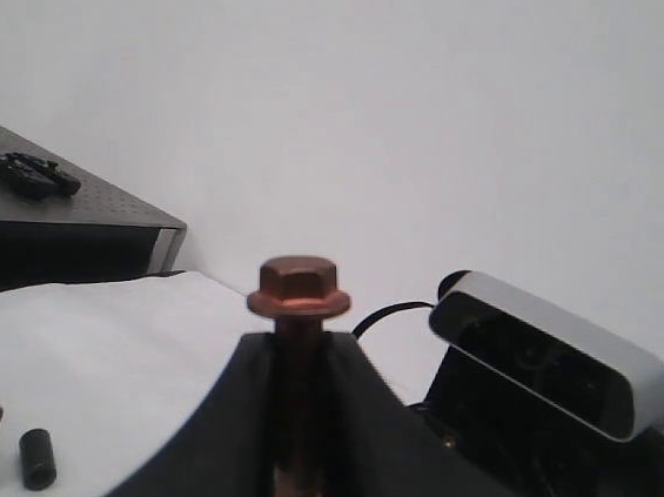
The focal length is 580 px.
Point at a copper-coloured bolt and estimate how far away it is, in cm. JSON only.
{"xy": [297, 289], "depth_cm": 11.1}
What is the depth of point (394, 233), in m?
0.775
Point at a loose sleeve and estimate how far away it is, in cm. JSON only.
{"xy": [38, 458], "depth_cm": 33.9}
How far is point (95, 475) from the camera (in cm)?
36.6
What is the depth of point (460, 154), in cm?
74.6
